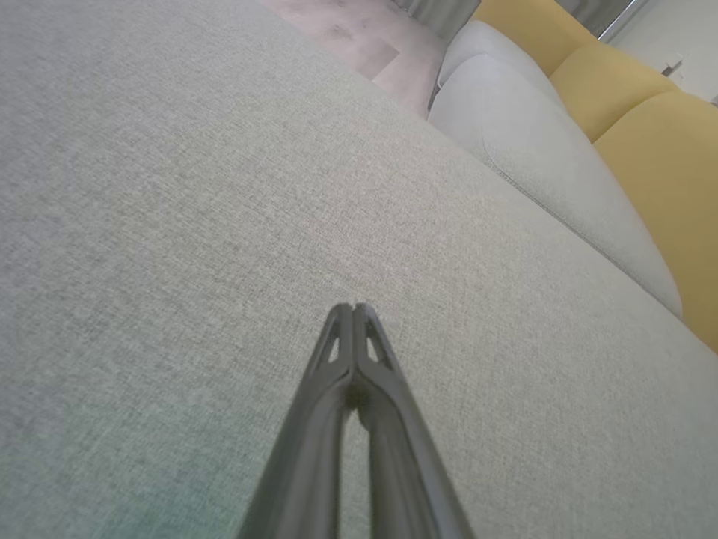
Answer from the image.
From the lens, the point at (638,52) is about 2.281 metres away.
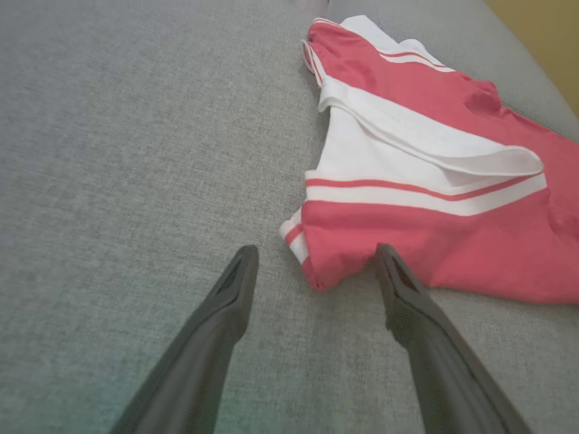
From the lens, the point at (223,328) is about 0.073 metres away.
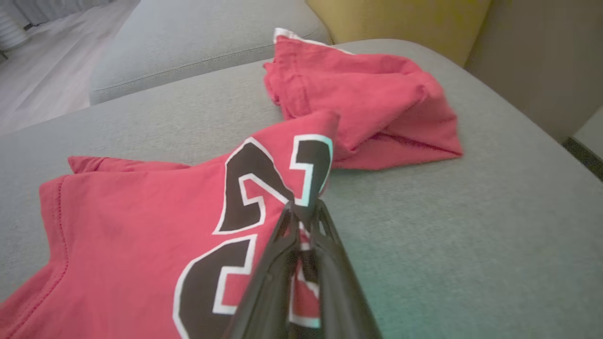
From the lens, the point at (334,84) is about 0.184 metres away.
